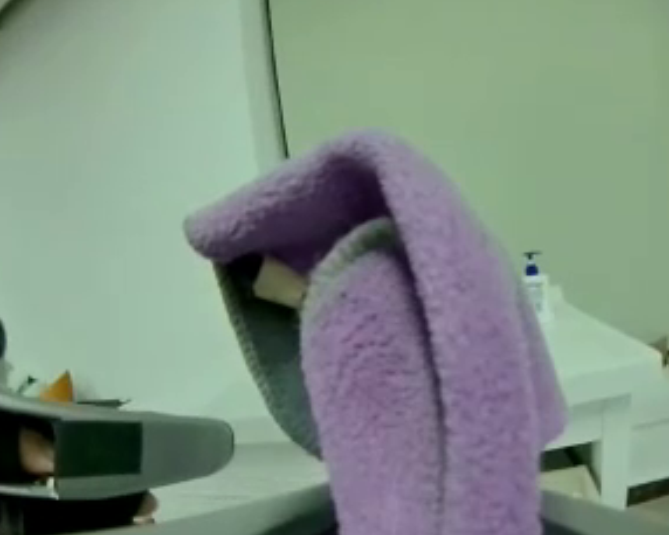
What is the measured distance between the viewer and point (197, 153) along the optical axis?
1.048 metres

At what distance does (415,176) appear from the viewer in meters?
0.074

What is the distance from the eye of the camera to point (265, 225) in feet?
0.339

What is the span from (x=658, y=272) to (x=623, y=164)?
1.282 feet

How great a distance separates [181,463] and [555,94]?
1.248 meters

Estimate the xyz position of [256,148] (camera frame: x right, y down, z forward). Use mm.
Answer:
(-228, -336, 1010)

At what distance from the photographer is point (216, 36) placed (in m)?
1.017

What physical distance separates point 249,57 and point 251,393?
0.953m

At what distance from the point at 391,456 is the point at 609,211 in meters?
1.215

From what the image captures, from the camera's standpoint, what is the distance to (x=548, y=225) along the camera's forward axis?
0.964 m

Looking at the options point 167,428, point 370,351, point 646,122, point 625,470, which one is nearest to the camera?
point 370,351

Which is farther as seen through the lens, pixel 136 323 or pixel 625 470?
pixel 136 323

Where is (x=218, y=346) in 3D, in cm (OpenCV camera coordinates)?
(-36.0, 23.7, 108.3)

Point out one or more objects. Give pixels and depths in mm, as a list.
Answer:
- towel (412, 400): 65 mm

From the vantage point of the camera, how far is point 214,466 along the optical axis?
0.460 ft

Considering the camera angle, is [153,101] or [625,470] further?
[153,101]

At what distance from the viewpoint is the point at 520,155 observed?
38.09 inches

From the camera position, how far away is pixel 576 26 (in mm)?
864
